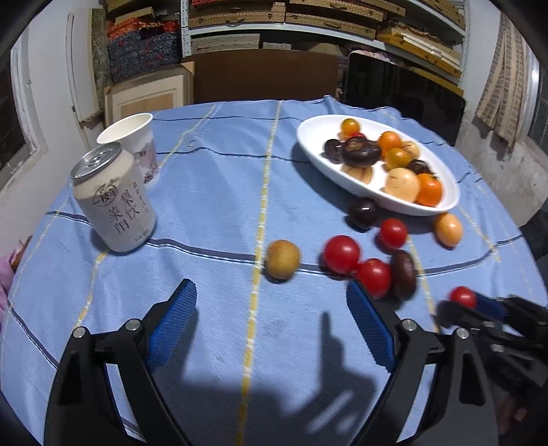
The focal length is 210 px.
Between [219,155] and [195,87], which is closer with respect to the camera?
[219,155]

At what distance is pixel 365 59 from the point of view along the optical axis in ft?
2.58

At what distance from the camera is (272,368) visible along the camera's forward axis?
0.12 metres

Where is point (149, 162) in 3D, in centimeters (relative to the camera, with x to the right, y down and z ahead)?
(-14.5, -7.5, 21.3)

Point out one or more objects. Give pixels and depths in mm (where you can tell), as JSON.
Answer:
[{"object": "red tomato", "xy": [462, 296]}, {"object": "small tan fruit", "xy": [282, 259], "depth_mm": 148}, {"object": "white paper cup", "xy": [132, 146], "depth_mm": 177}, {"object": "drink can", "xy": [114, 202], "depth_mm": 131}, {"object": "dark screen", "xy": [404, 89]}]

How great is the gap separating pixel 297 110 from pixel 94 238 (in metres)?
0.45

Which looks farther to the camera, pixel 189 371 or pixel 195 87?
pixel 195 87

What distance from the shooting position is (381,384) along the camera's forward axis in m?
0.10

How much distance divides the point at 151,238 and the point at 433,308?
0.28 meters

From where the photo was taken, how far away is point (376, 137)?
33.4 centimetres

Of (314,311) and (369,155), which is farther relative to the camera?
(369,155)

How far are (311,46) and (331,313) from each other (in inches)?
54.33

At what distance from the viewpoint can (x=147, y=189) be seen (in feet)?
0.75

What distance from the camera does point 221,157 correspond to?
0.911 ft

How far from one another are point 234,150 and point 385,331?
29.2 centimetres

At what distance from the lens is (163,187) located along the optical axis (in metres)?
0.23

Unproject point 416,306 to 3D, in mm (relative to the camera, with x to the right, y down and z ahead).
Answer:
(127, 70, 141)

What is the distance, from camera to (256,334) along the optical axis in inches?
5.18
